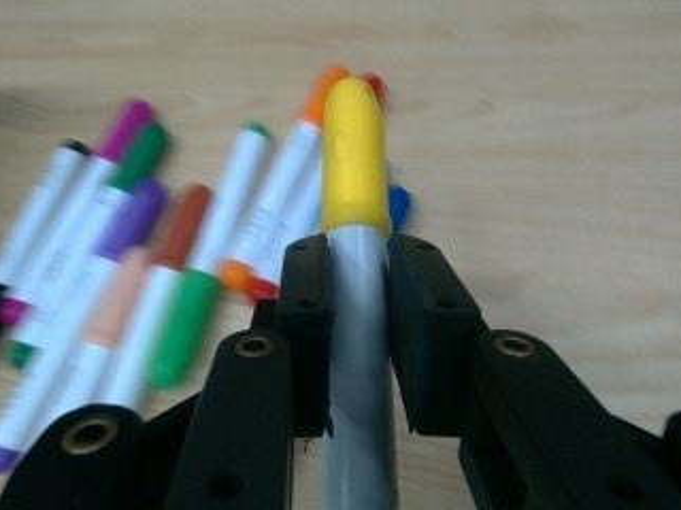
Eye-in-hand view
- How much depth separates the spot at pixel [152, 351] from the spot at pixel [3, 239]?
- approximately 5.5 cm
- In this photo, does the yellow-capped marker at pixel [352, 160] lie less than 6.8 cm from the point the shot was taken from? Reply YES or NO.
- NO
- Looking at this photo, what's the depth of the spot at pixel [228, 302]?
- approximately 19.7 cm
